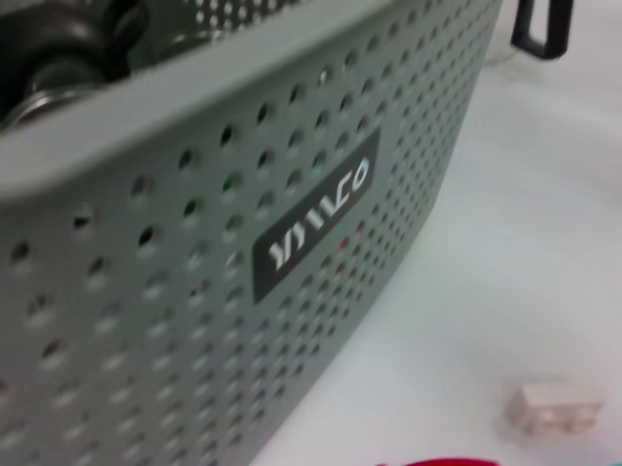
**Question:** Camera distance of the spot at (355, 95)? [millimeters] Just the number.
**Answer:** 138

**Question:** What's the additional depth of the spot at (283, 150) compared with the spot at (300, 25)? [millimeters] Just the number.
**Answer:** 21

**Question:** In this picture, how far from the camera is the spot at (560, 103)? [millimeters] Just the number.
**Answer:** 432

